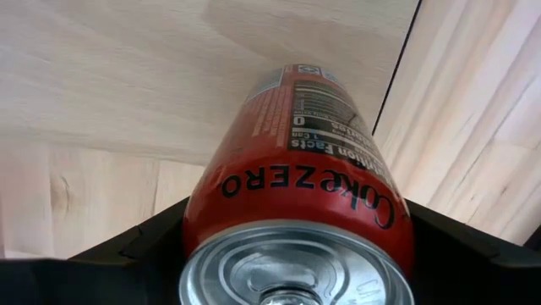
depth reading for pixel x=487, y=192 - 27 cm.
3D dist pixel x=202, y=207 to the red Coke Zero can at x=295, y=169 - 3 cm.
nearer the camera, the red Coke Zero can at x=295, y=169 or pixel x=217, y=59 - The red Coke Zero can at x=295, y=169.
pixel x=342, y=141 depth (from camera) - 8 cm.
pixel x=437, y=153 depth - 25 cm.
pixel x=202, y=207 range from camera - 7 cm.
